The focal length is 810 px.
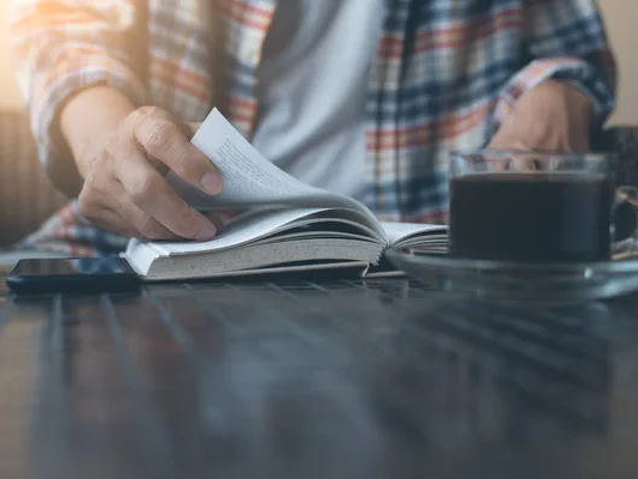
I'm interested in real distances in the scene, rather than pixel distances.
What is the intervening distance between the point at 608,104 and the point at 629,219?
0.21m

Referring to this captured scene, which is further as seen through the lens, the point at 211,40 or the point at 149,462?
the point at 211,40

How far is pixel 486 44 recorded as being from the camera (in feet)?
3.90

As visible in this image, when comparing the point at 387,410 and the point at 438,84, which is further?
the point at 438,84

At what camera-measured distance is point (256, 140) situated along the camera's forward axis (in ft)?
3.74

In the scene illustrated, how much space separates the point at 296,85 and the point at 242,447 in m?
0.94

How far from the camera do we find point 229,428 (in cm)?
26

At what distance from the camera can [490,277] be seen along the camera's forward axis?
47 cm

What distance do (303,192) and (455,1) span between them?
23.2 inches

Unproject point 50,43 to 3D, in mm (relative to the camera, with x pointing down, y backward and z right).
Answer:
(-253, -1042, -346)

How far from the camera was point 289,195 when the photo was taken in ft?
2.28

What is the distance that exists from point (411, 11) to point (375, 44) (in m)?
0.07

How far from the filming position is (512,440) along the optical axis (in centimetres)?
25

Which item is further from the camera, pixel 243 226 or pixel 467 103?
pixel 467 103

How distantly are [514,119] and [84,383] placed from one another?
0.85m

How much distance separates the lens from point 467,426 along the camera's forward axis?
260 mm

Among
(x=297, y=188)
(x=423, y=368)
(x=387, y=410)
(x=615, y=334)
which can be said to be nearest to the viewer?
(x=387, y=410)

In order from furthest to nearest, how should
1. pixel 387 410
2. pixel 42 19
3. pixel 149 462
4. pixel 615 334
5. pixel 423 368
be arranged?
pixel 42 19, pixel 615 334, pixel 423 368, pixel 387 410, pixel 149 462

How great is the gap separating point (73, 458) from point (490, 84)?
104 cm

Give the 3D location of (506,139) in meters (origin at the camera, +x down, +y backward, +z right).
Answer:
(-0.13, -1.05, 0.24)

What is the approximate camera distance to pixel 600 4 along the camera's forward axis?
2.20 metres

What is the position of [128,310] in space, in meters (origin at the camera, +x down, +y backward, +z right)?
(0.04, -0.49, -0.12)

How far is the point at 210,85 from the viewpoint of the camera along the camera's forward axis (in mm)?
1140
